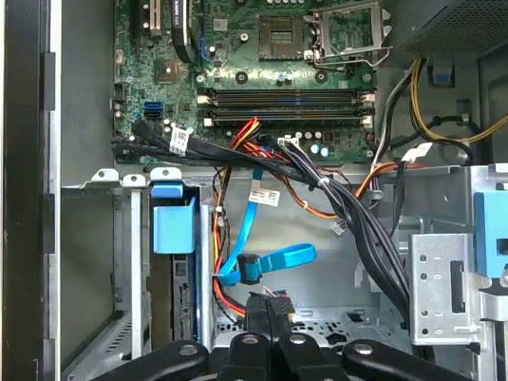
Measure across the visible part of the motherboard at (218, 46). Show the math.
Actual span ≈ 24.2 cm
Edge pixels: (115, 44), (377, 51)
Apparent span = √((377 - 115)² + (51 - 44)²) = 262 px
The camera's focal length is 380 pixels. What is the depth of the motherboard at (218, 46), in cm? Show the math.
Distance = focal length · actual span / apparent span = 380 · 24.2 / 262 = 35.1 cm
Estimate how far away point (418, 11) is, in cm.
28.1
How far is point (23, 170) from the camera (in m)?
0.194
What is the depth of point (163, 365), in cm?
10.0
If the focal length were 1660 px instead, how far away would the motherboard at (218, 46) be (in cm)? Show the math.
Distance = focal length · actual span / apparent span = 1660 · 24.2 / 262 = 153.3 cm
